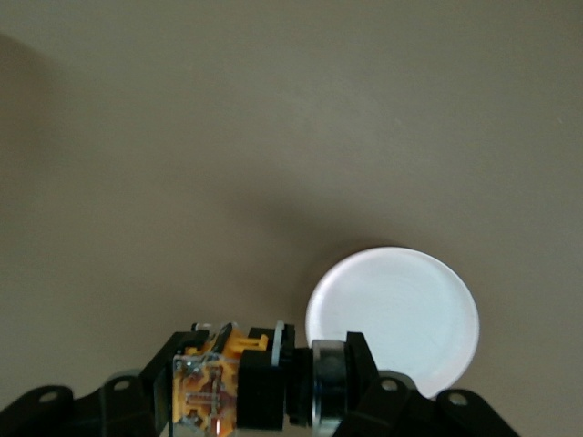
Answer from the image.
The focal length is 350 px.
(1) The point at (568, 377): more than 0.64 m from the lens or not?
Solution: no
(2) From this vantage point, how far off is the orange switch located at (238, 389)?
Solution: 0.119 m
(3) What depth does the camera see the point at (430, 390) at?
Solution: 0.396 m
(4) Need to know how much deeper the point at (343, 204) is than the point at (399, 382).
Solution: 0.281 m
(5) Between the orange switch located at (238, 389) and the point at (343, 204), how far is it?
Solution: 0.293 m
(6) How distant is the point at (568, 377) from the point at (430, 390)?
Solution: 0.153 m
(7) If you stretched a string from the point at (399, 382) straight to the point at (207, 31), how long would it be?
Solution: 0.395 m
